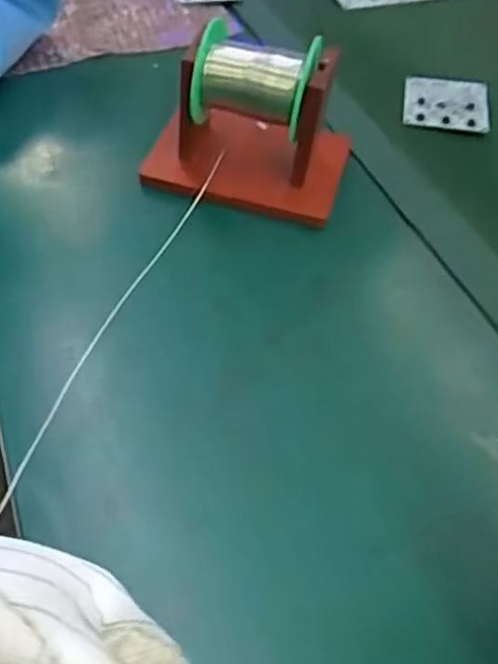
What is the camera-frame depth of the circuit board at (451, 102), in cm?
55.8
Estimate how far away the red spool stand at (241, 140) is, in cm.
45.2
